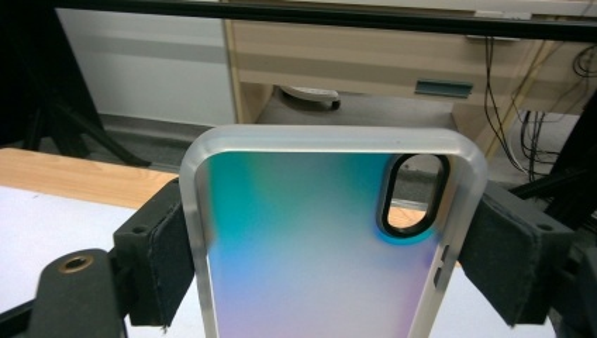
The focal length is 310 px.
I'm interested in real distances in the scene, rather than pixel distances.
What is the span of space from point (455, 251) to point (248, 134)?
0.206 feet

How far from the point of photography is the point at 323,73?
4.356 feet

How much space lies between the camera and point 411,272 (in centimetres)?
8.6

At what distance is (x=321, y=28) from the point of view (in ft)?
3.954

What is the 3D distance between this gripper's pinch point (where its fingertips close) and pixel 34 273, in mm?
368

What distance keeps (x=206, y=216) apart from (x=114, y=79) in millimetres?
1773

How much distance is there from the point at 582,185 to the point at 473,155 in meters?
1.294

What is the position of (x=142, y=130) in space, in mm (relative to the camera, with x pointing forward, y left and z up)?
(1699, 863, 214)

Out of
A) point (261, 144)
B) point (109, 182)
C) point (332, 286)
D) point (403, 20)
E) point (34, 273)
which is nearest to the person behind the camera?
point (261, 144)

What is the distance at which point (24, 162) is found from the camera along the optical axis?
1.628ft

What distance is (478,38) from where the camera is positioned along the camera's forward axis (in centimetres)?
110.5

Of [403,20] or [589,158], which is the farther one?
[589,158]

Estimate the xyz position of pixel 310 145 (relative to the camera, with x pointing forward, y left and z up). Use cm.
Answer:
(6.4, -0.3, 0.5)

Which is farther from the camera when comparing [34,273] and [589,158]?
[589,158]

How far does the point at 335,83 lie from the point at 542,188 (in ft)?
2.834

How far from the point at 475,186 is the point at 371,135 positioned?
0.029 meters

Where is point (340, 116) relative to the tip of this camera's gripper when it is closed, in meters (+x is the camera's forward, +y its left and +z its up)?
(1.726, -0.246, 0.322)

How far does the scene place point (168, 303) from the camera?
69 millimetres

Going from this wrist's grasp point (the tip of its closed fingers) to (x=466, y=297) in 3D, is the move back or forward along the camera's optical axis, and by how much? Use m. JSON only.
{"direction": "forward", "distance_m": 0.190}

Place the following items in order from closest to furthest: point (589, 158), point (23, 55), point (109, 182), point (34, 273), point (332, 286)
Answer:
point (332, 286)
point (34, 273)
point (109, 182)
point (589, 158)
point (23, 55)

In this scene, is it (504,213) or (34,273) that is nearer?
(504,213)

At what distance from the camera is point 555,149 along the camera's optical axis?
57.18 inches

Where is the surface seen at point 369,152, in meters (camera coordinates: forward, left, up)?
(0.069, -0.016, 0.004)

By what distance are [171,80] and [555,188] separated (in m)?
1.626

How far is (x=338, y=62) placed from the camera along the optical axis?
127.9cm

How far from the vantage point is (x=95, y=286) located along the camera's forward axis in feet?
0.173

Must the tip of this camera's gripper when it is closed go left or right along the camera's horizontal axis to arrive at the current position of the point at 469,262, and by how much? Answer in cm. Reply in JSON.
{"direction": "right", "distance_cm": 3.8}
